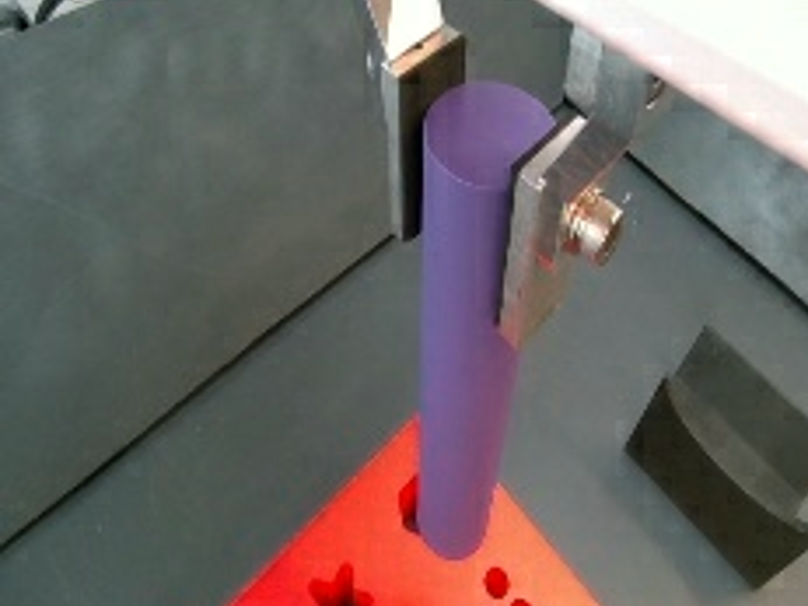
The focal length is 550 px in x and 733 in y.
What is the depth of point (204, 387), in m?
0.42
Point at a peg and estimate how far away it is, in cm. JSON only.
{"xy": [466, 324], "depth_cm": 15.6}
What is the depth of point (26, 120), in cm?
34.2
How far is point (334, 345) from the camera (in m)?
0.45
